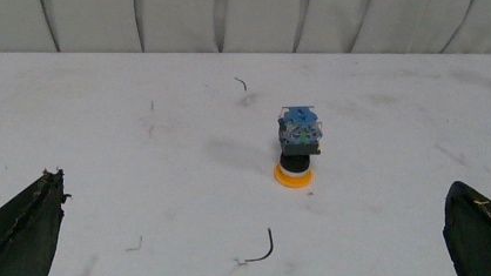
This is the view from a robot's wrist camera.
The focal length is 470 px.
The gap from the gripper tips to the yellow button at (297, 143) is around 13.5 inches.
